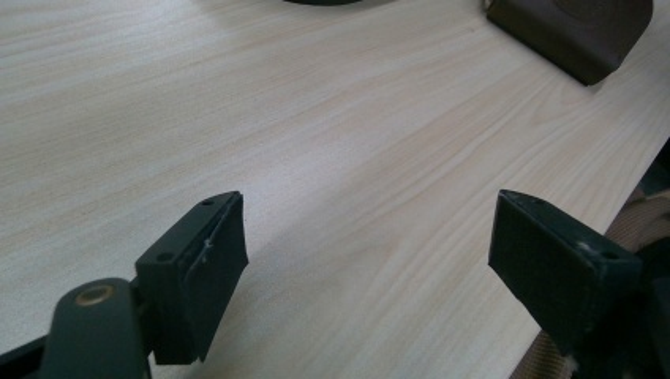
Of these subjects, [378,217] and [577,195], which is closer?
[378,217]

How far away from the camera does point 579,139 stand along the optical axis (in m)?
0.226

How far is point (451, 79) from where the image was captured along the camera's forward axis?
21.2 cm

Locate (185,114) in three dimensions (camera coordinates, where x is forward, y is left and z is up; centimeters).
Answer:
(14.8, 6.5, 3.3)

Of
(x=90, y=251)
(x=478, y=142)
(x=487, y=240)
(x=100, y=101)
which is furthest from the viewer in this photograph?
(x=478, y=142)

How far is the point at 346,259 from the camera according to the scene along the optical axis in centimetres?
14.1

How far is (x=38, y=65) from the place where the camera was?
0.138m

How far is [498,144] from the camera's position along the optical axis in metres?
0.199

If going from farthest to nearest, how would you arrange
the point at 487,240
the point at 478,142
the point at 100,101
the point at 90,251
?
the point at 478,142, the point at 487,240, the point at 100,101, the point at 90,251

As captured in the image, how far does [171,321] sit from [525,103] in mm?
239

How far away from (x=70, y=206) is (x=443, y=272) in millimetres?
148

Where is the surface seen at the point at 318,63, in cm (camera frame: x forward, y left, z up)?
(18.4, 0.9, 6.8)

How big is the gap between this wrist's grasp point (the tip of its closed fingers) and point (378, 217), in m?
0.042

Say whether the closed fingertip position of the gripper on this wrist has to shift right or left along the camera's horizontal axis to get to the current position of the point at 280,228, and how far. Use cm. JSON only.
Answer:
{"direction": "left", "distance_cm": 3.2}

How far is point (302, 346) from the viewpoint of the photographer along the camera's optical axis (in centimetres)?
12.2

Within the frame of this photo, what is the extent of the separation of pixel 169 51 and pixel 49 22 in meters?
0.048

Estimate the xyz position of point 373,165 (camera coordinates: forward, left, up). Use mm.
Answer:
(166, -19, 12)

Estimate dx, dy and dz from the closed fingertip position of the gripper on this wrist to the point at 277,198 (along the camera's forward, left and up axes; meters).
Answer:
(0.030, 0.034, 0.004)

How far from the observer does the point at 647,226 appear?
0.281 meters

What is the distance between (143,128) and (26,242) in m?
0.056

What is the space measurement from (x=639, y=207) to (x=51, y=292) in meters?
0.387

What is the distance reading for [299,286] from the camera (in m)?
0.131

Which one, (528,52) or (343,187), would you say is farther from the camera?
(528,52)

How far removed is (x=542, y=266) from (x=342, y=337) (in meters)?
0.078

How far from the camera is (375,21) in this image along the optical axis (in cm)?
21.5

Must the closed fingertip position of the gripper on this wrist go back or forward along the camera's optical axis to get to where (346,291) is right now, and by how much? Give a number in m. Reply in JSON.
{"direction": "forward", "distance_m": 0.022}

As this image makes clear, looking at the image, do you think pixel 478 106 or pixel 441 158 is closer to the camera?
pixel 441 158
